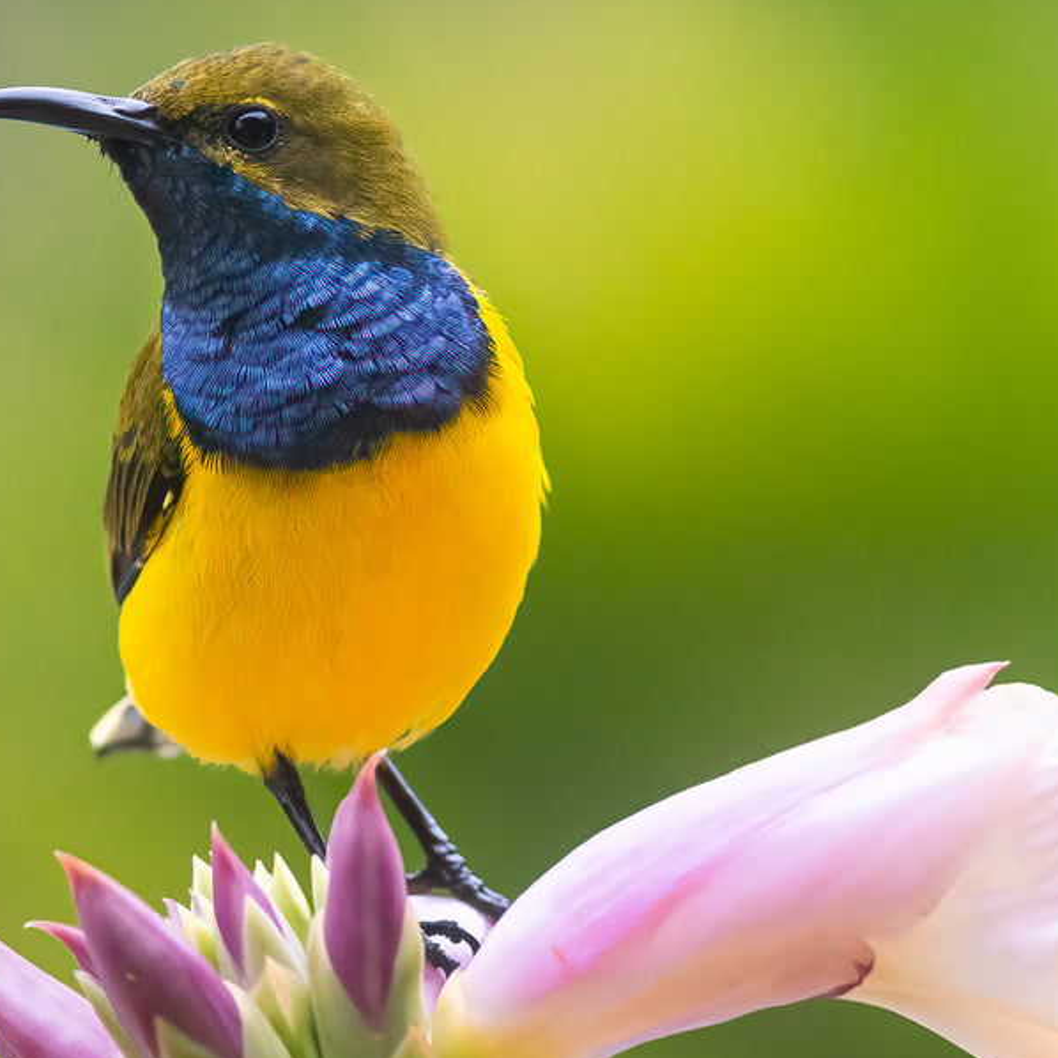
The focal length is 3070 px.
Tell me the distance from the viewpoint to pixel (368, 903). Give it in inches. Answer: I'd estimate 7.5 in.
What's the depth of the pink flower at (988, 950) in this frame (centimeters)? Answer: That's 19.0 cm.
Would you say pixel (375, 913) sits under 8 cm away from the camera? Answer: nope
